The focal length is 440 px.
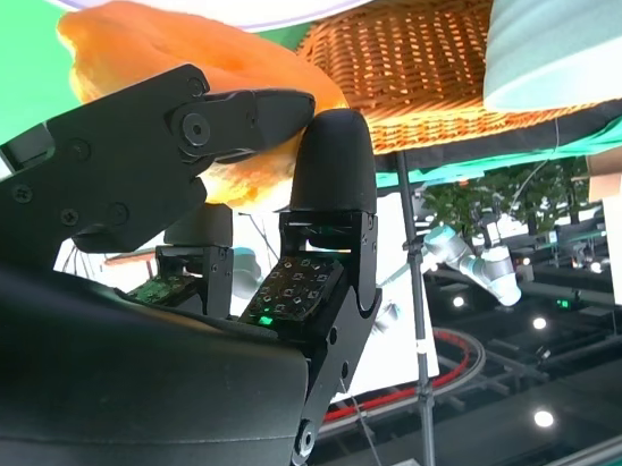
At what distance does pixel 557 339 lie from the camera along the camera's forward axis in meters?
4.78

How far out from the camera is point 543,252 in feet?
22.51

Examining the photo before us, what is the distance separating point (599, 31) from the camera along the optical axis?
146 millimetres

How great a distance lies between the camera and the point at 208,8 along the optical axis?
23.8cm

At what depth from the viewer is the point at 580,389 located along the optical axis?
12.470 ft

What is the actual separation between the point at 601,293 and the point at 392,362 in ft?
14.77

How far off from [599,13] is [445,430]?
4.13m

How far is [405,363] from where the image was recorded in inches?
80.24

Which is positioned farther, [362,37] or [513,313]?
[513,313]

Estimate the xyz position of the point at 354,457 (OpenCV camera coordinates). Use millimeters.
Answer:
(365, 1890, 3683)

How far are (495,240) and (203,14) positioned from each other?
1260 mm

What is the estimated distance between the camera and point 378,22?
0.965ft

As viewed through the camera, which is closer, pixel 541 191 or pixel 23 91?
pixel 23 91

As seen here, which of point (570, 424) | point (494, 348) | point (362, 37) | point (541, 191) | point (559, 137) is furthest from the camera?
point (494, 348)

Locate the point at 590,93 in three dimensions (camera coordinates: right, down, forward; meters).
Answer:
(0.177, -0.088, 0.280)

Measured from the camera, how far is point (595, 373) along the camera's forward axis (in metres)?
3.99

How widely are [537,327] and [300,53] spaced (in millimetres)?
5623

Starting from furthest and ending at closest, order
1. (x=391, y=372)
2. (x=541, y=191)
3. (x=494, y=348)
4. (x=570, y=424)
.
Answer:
(x=494, y=348) → (x=541, y=191) → (x=570, y=424) → (x=391, y=372)

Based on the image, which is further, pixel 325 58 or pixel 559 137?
pixel 559 137

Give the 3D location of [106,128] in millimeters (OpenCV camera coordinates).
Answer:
(-34, -17, 72)

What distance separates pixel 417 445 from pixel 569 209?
2.62 meters

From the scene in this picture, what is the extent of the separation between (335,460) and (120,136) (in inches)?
161.91

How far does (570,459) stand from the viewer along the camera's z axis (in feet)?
9.38
